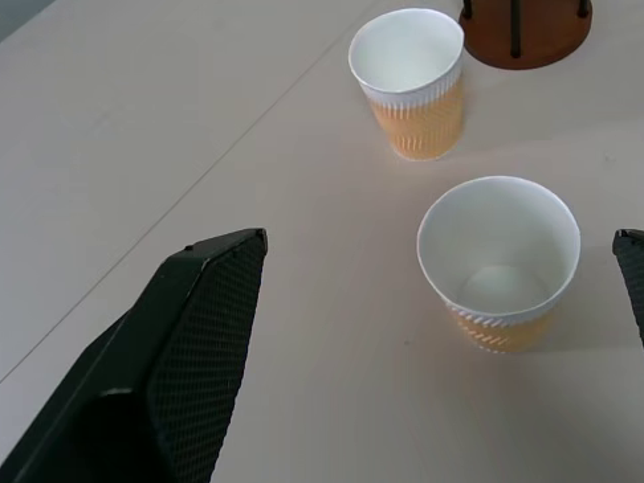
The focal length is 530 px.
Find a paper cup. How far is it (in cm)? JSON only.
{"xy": [404, 57], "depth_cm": 35.4}
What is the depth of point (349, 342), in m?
0.323
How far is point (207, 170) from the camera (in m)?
0.427
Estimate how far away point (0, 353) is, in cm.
38.2
